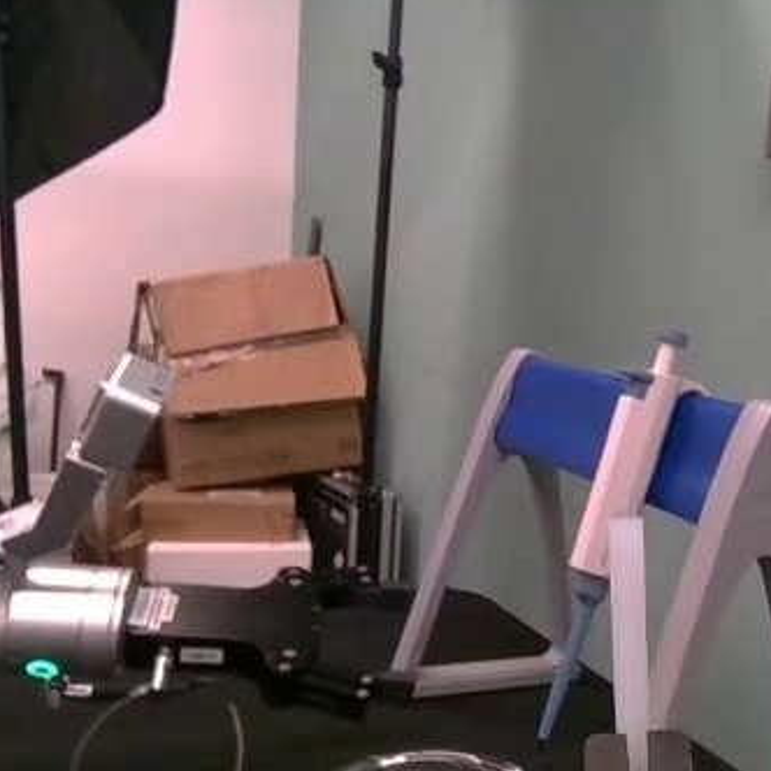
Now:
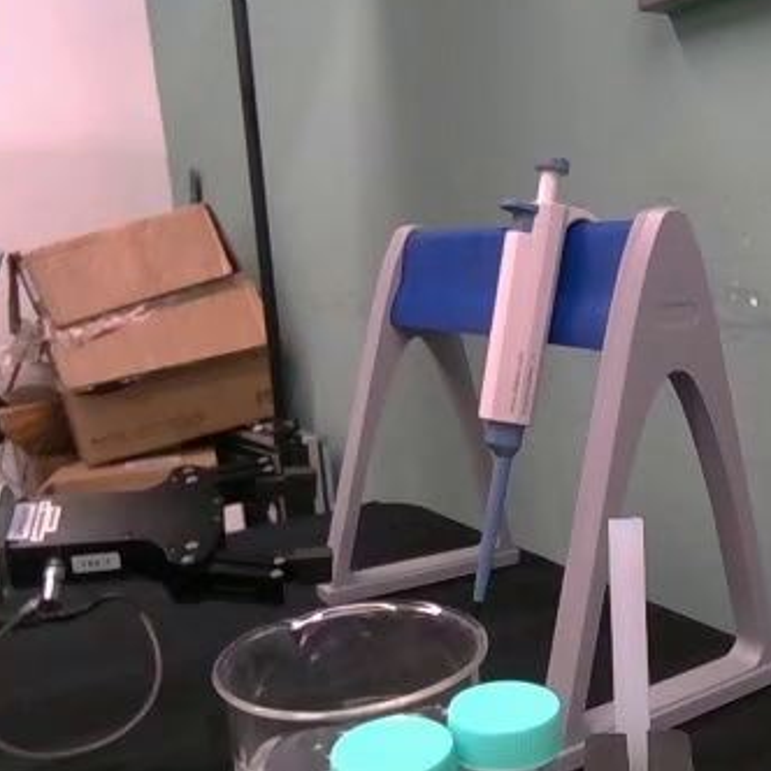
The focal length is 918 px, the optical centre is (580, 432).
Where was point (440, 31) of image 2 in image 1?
[571, 138]
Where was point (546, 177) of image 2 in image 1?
[665, 349]
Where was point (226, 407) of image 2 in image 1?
[311, 451]
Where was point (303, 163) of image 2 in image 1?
[421, 234]
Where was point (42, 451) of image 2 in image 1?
[134, 465]
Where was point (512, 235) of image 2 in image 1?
[625, 399]
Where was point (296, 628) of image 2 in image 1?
[381, 766]
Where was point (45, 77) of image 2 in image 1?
[196, 118]
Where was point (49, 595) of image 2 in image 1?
[158, 685]
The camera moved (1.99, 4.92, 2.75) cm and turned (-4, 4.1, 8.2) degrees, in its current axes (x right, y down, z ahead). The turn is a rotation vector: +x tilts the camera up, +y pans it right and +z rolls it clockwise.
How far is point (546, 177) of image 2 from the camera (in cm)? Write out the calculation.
Match in image 1: (665, 349)
Lens distortion: small
With the camera's turn undone = (665, 349) rotated by (4, -4.1, -8.2) degrees = (582, 278)
Parallax in y = 278 - 177 = 101 px
Pixels from centre = 278 - 432 = -154 px
Depth = (focal length * move down - pixels from centre * move ahead) / parallax = (918 * 4.92 - (-154) * 2.75) / 101 = (4516.56 - (-423.5)) / 101 = 4940.06 / 101 = 48.9 cm
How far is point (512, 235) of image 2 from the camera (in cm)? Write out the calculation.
Match in image 1: (625, 399)
Lens distortion: small
With the camera's turn undone = (625, 399) rotated by (4, -4.1, -8.2) degrees = (550, 333)
Parallax in y = 333 - 235 = 98 px
Pixels from centre = 333 - 432 = -99 px
Depth = (focal length * move down - pixels from centre * move ahead) / parallax = (918 * 4.92 - (-99) * 2.75) / 98 = (4516.56 - (-272.25)) / 98 = 4788.81 / 98 = 48.9 cm
